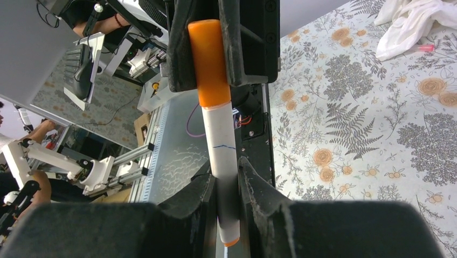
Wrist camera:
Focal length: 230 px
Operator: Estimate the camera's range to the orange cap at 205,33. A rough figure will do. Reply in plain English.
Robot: The camera sees the orange cap at 205,33 at a depth of 78mm.
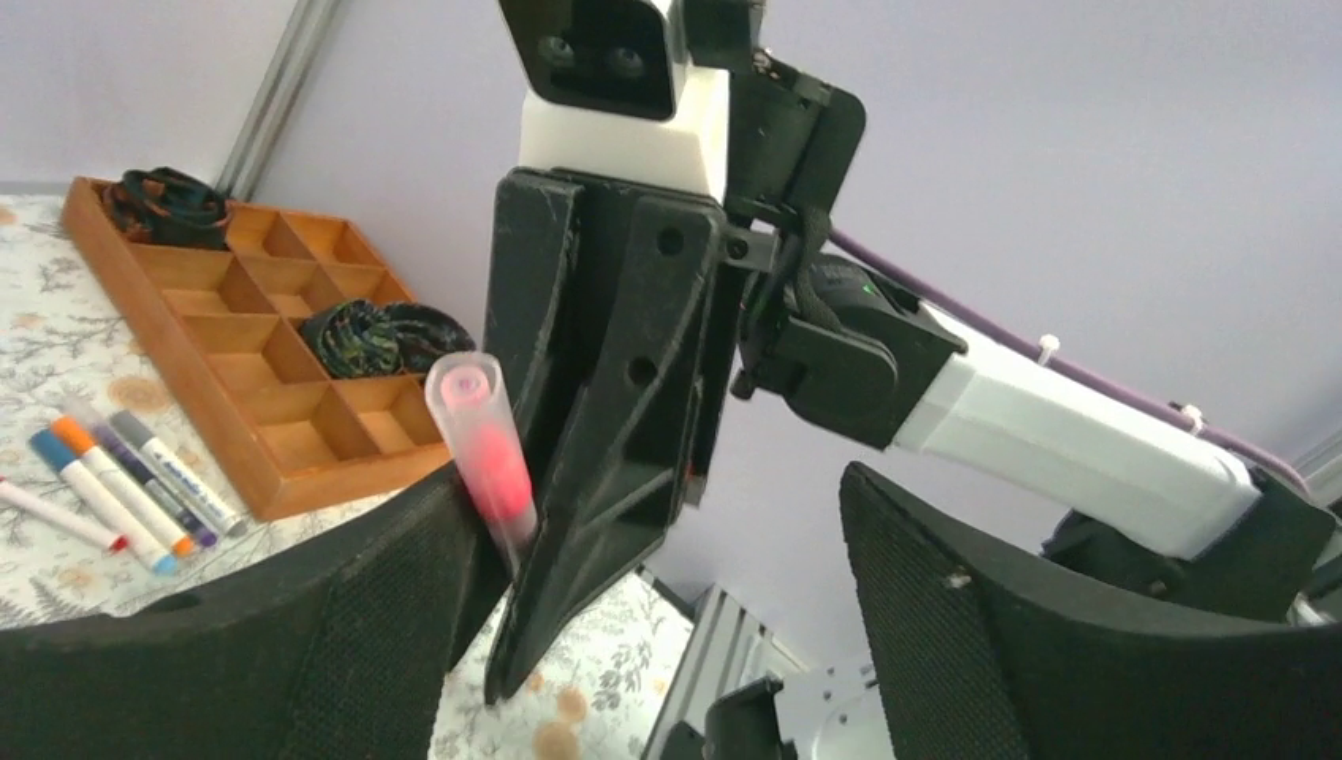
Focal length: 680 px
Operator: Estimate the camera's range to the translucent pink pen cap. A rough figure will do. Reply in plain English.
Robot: The camera sees the translucent pink pen cap at a depth of 114mm.
